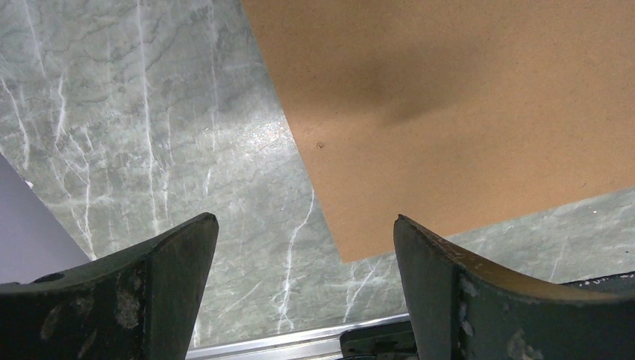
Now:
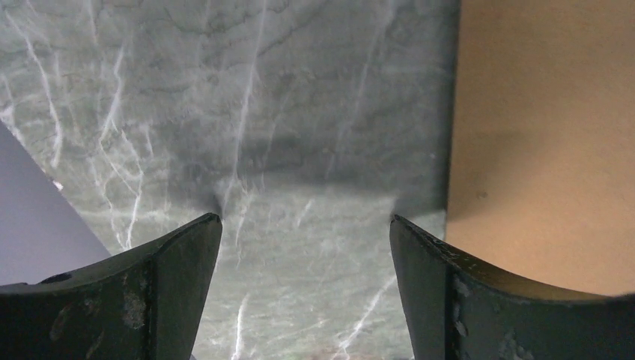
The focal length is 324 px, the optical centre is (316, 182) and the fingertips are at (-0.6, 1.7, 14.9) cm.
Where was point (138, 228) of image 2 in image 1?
[92, 213]
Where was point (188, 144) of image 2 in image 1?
[115, 137]
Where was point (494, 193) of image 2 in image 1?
[329, 143]
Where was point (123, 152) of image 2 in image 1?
[72, 150]
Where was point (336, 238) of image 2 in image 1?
[238, 200]
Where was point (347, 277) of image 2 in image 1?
[259, 236]
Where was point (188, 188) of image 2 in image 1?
[122, 173]
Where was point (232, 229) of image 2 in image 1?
[161, 203]
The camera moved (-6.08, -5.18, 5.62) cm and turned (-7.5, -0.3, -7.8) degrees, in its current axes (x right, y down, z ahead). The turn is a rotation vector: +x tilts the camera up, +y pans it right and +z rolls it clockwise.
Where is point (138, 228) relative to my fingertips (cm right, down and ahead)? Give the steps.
In image 1: (92, 213)
Lens distortion: small
Corrected for the turn = (92, 213) rotated by (7.5, 0.3, 7.8) degrees = (95, 140)
Parallax in y = 140 - 228 = -88 px
Pixels from centre = 140 - 182 = -42 px
Depth = (focal length * move down - pixels from centre * move ahead) / parallax = (324 * (-5.18) - (-42) * 5.62) / (-88) = (-1678.32 - (-236.04)) / (-88) = -1442.28 / (-88) = 16.4 cm
Right of the camera = (x - centre x) * depth / focal length = (138 - 316) * 16.4 / 324 = -9.0 cm
Down from the camera = (y - centre y) * depth / focal length = (228 - 182) * 16.4 / 324 = 2.3 cm
Offset = (right, down, depth) - fingertips = (-9.0, 2.3, 16.4) - (-0.6, 1.7, 14.9) = (-8.4, 0.6, 1.5) cm
Would the fingertips close on that exact spot? no
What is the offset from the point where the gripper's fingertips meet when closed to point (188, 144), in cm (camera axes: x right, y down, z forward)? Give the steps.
In image 1: (115, 137)
Lens distortion: small
Corrected for the turn = (115, 137) rotated by (7.5, 0.3, 7.8) degrees = (122, 65)
Parallax in y = 65 - 144 = -79 px
Pixels from centre = 65 - 182 = -117 px
Depth = (focal length * move down - pixels from centre * move ahead) / parallax = (324 * (-5.18) - (-117) * 5.62) / (-79) = (-1678.32 - (-657.54)) / (-79) = -1020.78 / (-79) = 12.9 cm
Right of the camera = (x - centre x) * depth / focal length = (188 - 316) * 12.9 / 324 = -5.1 cm
Down from the camera = (y - centre y) * depth / focal length = (144 - 182) * 12.9 / 324 = -1.5 cm
Offset = (right, down, depth) - fingertips = (-5.1, -1.5, 12.9) - (-0.6, 1.7, 14.9) = (-4.5, -3.2, -2.0) cm
Would the fingertips close on that exact spot? no
